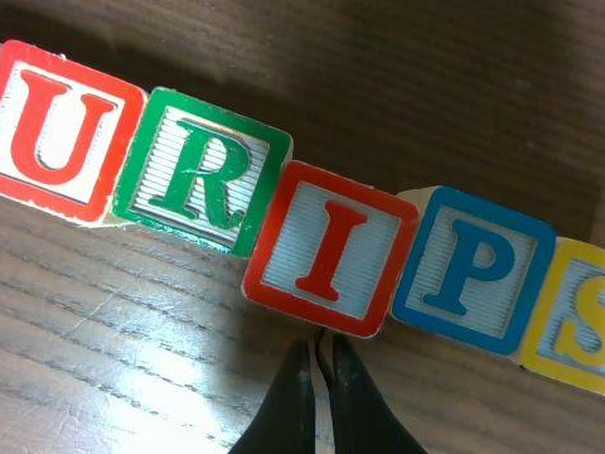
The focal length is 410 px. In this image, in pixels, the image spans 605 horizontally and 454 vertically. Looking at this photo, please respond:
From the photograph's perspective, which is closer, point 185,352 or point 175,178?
point 175,178

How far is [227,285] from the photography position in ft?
0.375

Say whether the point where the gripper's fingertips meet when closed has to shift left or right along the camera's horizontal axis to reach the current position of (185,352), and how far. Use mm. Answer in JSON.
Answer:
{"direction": "left", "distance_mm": 34}

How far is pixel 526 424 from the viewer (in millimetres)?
119

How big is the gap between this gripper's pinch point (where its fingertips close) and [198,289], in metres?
0.040

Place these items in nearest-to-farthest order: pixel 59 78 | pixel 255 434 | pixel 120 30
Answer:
pixel 255 434
pixel 59 78
pixel 120 30

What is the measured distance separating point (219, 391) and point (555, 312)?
0.287ft

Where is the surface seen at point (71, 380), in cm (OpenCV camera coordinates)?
(-6.4, 4.2, 11.4)

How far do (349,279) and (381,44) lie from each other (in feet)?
0.225

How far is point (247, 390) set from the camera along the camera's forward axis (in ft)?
0.380

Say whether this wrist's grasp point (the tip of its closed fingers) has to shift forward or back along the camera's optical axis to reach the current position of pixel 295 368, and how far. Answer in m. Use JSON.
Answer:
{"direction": "back", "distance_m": 0.018}

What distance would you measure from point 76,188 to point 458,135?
96 mm

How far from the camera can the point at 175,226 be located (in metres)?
0.083

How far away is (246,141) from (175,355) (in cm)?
6.6

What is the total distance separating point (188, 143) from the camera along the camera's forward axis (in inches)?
3.24

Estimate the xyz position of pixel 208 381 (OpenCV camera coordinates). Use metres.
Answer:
(-0.026, 0.043, 0.115)

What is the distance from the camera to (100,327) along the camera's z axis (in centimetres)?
11.4

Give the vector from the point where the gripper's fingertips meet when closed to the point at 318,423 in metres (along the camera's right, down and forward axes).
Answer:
(0.003, 0.022, 0.022)

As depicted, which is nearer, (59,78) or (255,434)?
(255,434)

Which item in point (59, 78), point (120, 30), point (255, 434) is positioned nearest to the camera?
point (255, 434)

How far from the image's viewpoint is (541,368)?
0.087m

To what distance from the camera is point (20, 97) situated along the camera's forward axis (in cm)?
8.1

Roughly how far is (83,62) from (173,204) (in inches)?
2.29

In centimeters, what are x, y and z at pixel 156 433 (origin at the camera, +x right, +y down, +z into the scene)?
(-4.1, 5.8, 11.5)

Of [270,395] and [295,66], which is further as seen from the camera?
[295,66]

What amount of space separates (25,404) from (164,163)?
0.277 feet

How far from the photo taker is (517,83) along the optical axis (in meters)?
0.114
